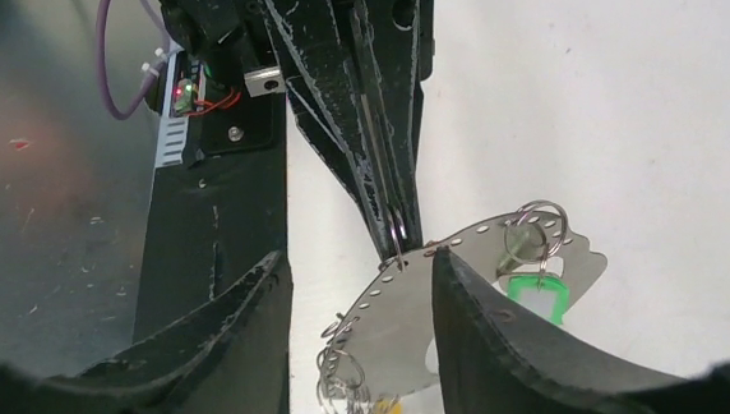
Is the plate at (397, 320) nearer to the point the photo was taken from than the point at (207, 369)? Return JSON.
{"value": false}
